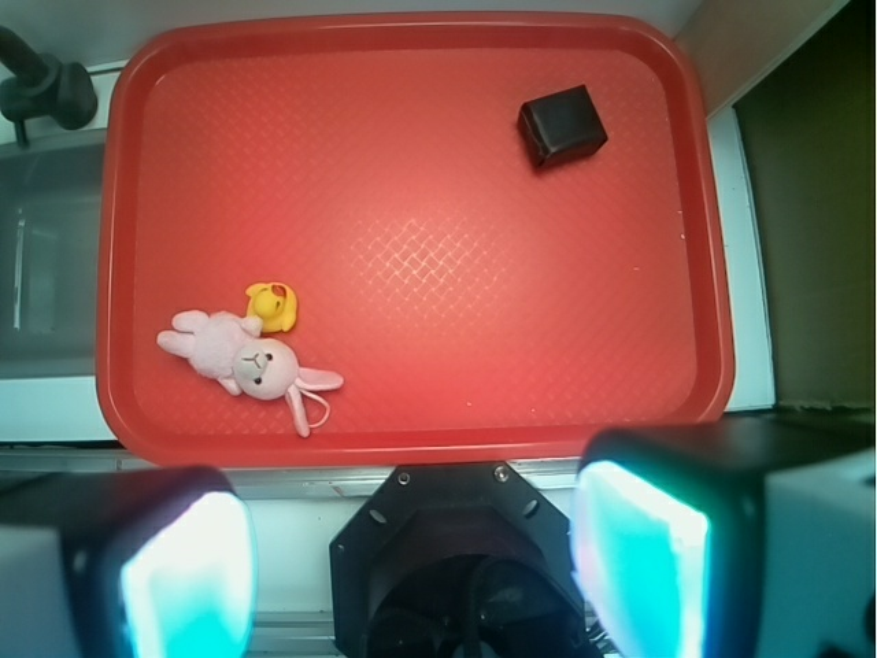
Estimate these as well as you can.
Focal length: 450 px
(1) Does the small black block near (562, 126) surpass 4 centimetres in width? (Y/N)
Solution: Y
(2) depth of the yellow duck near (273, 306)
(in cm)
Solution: Approx. 27.2 centimetres
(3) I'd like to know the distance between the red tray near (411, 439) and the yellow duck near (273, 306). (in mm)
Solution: Approx. 117 millimetres
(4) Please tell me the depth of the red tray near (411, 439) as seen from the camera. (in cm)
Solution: Approx. 28.1 centimetres
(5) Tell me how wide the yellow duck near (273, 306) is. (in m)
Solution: Approx. 0.030 metres
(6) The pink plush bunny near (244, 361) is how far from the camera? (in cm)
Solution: Approx. 26.2 centimetres
